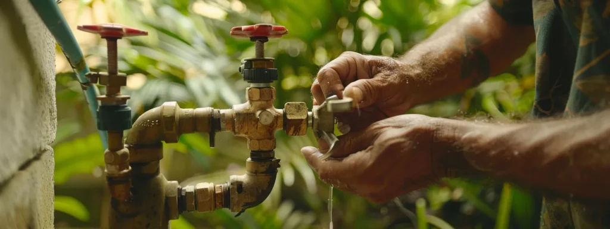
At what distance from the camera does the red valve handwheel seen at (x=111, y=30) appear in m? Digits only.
0.603
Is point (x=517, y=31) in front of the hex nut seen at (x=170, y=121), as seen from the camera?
Nope
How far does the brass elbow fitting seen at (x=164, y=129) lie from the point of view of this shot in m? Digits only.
0.687
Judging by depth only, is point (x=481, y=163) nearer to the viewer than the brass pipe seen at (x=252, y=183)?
Yep
